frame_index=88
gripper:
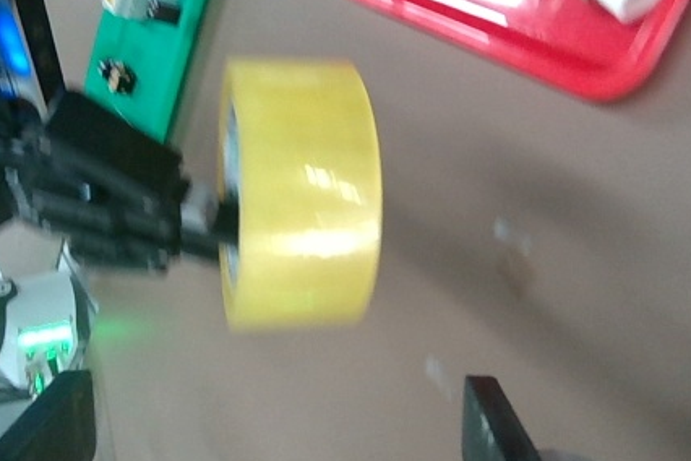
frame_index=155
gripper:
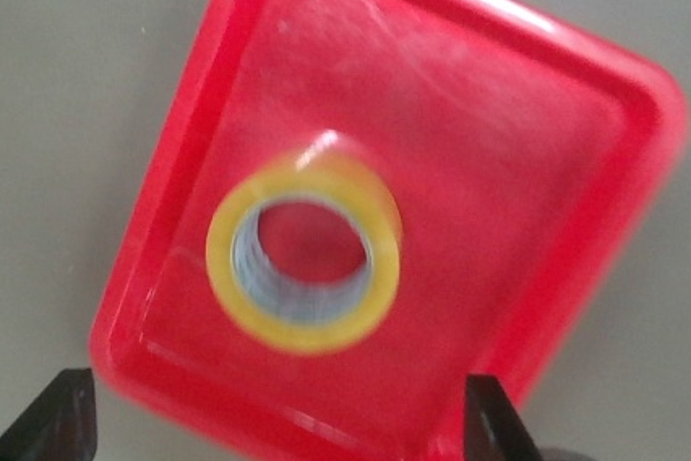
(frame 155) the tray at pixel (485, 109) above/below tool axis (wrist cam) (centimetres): up 6.5
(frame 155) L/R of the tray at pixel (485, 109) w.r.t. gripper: right
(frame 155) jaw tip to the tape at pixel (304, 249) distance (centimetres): 24.5
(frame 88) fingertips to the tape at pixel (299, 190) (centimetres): 11.8
